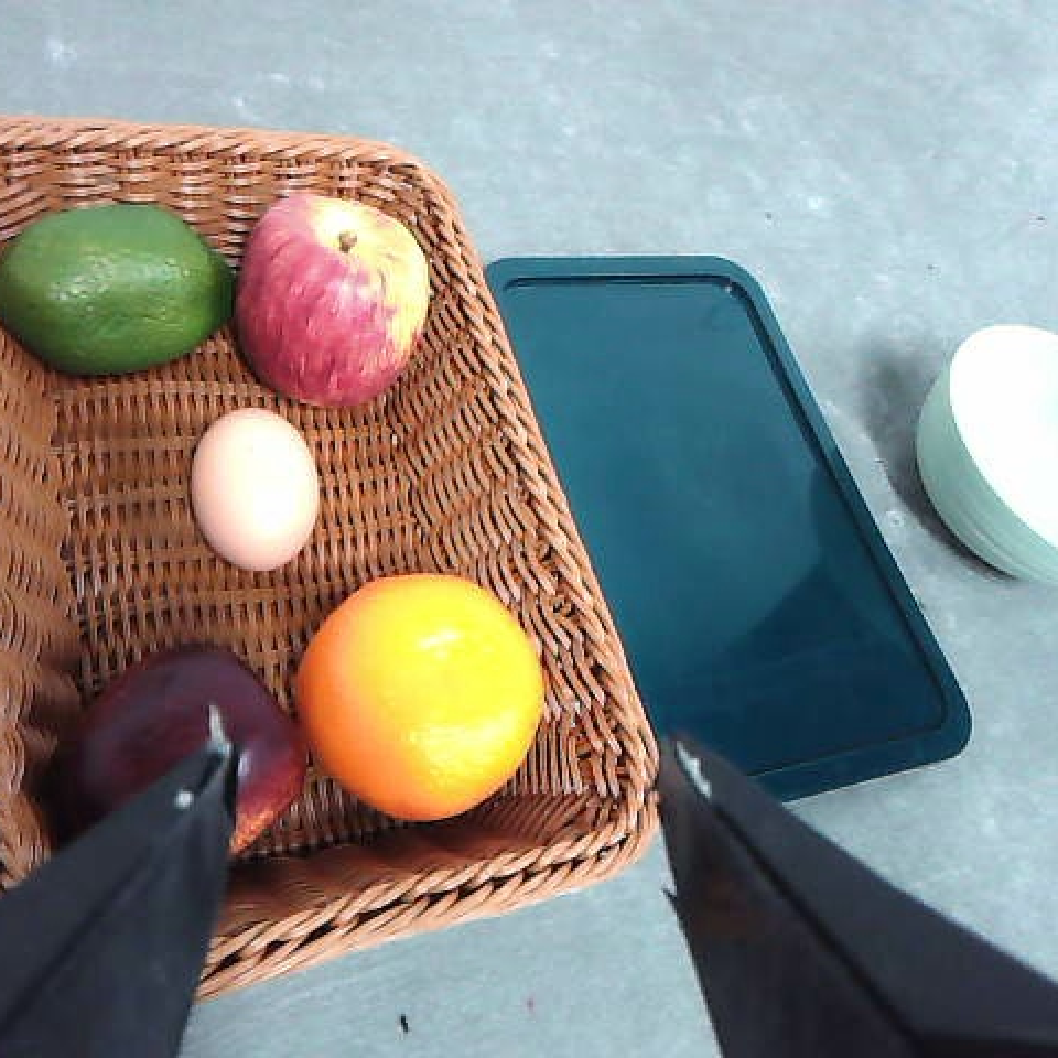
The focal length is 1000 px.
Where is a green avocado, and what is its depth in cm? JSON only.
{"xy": [111, 283], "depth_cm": 34.2}
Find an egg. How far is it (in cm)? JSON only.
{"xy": [258, 488], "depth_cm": 33.6}
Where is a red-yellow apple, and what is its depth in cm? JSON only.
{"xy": [333, 296], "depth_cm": 34.8}
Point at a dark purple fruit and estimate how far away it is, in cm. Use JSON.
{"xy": [164, 730], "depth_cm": 26.7}
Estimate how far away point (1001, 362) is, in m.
0.529
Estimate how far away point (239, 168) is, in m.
0.389
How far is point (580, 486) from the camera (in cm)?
43.5
